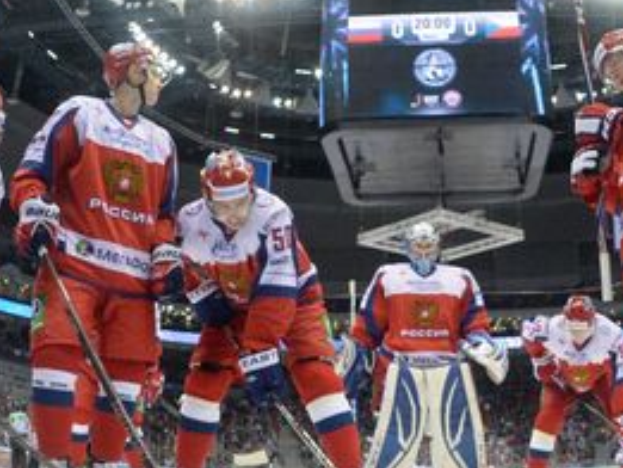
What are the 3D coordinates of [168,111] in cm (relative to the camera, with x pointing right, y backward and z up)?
(-251, -2049, 219)

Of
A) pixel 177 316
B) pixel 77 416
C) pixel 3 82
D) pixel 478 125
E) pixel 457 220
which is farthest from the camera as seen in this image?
pixel 177 316

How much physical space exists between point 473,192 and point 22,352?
1324 centimetres

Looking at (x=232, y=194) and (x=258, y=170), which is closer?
(x=232, y=194)

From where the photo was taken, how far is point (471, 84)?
8647 mm

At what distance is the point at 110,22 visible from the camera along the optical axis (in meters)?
16.0

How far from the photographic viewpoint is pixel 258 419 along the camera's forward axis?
876 inches

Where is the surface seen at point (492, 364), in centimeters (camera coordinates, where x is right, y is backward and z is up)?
(94, -586, -68)

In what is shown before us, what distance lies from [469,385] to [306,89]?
1382 centimetres

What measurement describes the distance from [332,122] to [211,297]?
16.9 ft

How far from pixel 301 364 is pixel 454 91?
194 inches

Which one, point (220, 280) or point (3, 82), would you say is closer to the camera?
point (220, 280)

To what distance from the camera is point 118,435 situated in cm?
402

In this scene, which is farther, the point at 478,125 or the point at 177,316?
the point at 177,316

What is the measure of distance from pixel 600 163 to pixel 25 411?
1604 centimetres

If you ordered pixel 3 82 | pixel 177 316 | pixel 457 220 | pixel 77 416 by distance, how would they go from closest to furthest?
1. pixel 77 416
2. pixel 457 220
3. pixel 3 82
4. pixel 177 316

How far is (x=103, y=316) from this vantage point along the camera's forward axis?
394 centimetres

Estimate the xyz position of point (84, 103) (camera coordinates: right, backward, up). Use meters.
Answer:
(-0.78, -4.06, 0.46)

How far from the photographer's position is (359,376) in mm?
7609

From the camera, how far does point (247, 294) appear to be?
4113 mm

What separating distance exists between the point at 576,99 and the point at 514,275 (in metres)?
6.33

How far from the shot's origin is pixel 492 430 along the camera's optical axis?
22149 mm

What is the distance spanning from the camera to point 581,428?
20.1 metres
